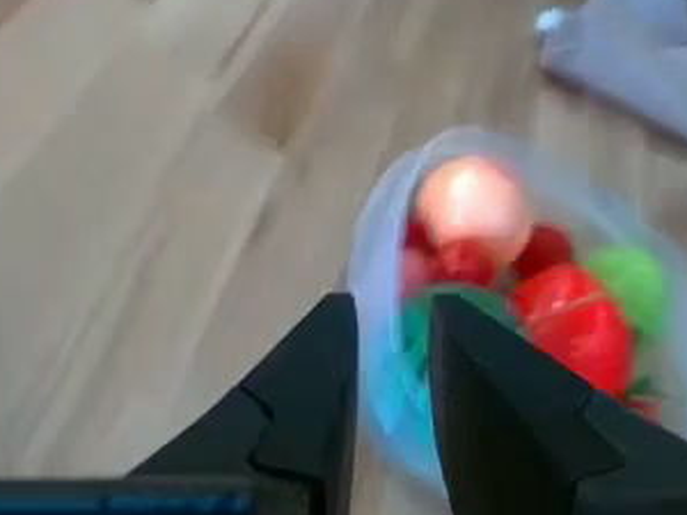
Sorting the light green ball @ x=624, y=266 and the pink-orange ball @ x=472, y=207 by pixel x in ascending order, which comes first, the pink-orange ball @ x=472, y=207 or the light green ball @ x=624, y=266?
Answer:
the pink-orange ball
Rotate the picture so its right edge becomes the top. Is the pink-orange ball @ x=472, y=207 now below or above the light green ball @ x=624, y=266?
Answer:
below
